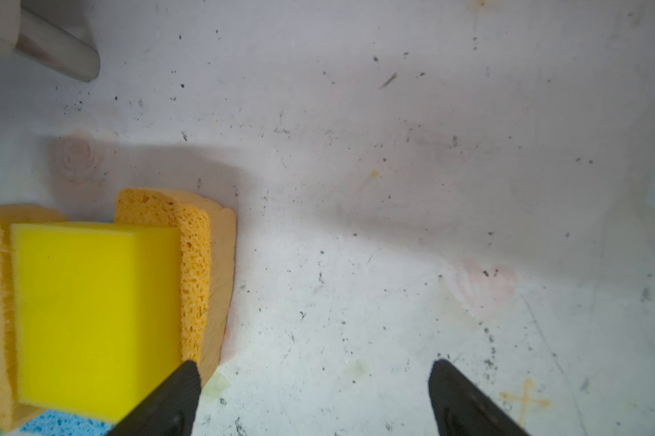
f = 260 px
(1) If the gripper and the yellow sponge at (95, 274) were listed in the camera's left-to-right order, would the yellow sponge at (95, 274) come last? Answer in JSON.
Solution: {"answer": "no"}
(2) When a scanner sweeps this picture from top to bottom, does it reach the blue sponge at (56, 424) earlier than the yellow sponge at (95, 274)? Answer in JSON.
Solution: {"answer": "no"}
